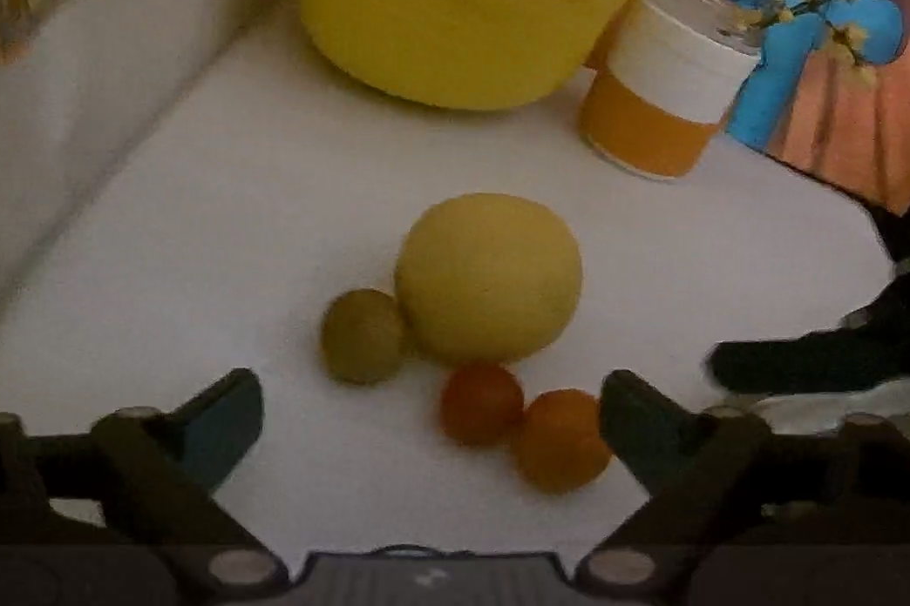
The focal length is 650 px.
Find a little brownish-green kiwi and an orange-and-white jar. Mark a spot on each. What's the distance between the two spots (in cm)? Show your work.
Little brownish-green kiwi: at (363, 335), depth ≈ 17.7 cm
Orange-and-white jar: at (667, 94), depth ≈ 32.0 cm
Offset in the image plane ≈ 17.4 cm
Depth offset = 32.0 - 17.7 = 14.3 cm
Straight-line distance = sqrt(offset in the image plane^2 + depth offset^2) = sqrt(17.4^2 + 14.3^2) = 22.5 cm
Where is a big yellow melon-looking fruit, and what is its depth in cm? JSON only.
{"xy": [488, 277], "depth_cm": 18.1}
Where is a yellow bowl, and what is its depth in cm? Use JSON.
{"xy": [453, 37], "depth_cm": 27.4}
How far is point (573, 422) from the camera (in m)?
0.170
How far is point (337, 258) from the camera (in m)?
0.228
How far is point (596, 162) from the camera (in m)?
0.346
